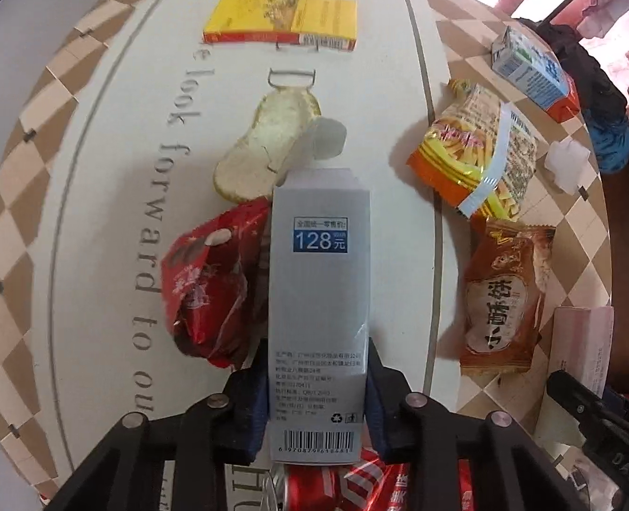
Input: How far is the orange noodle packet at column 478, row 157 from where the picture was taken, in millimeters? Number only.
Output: 125
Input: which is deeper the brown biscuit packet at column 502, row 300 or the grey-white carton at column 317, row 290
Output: brown biscuit packet
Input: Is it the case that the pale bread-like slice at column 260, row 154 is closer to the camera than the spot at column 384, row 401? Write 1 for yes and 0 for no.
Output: 0
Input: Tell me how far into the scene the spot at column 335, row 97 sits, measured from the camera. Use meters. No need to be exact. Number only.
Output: 0.15
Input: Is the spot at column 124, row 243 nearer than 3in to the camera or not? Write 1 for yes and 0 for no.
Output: 0
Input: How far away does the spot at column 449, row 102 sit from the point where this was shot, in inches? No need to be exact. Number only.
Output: 6
